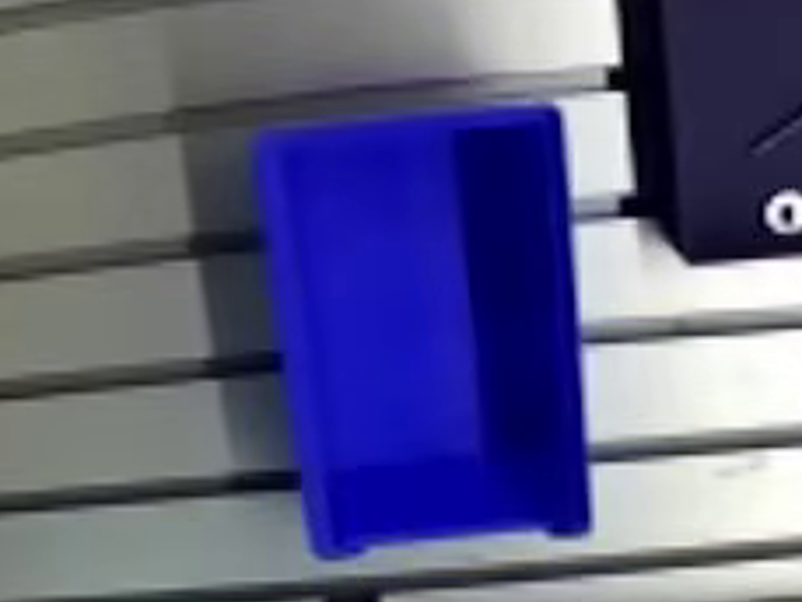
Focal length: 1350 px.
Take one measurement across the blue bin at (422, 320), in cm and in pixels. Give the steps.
Actual size ≈ 10.3 cm
Opposite edges: (279, 346), (578, 317)
Apparent size = sqrt((578 - 279)^2 + (346 - 317)^2) = 300 px
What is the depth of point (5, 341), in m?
0.526
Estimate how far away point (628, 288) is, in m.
0.524
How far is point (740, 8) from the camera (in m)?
0.482
